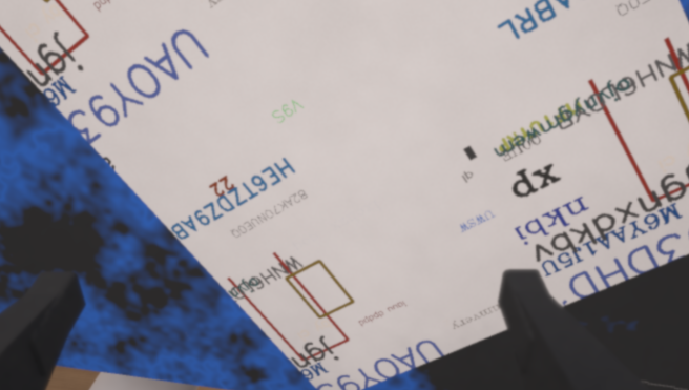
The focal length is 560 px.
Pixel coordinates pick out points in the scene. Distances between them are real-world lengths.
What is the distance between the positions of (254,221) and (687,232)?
6.84 inches

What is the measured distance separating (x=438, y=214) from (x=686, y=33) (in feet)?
0.35

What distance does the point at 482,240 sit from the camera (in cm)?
23.0

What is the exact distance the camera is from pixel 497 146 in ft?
0.69

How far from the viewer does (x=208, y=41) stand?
201 millimetres

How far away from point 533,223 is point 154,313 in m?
0.18

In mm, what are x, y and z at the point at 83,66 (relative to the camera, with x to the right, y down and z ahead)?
(-99, -49, 211)

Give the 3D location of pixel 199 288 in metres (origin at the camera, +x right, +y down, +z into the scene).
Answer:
(-0.067, 0.043, 0.259)

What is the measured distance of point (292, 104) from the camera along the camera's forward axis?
0.21 metres

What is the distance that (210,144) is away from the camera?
22.2cm

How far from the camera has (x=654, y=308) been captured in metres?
0.24

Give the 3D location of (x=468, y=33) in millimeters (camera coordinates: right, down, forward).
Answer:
(43, -56, 190)

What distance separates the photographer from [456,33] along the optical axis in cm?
19.0

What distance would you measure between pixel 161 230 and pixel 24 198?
61 mm

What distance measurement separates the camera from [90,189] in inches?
9.39

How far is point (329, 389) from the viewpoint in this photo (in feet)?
0.92
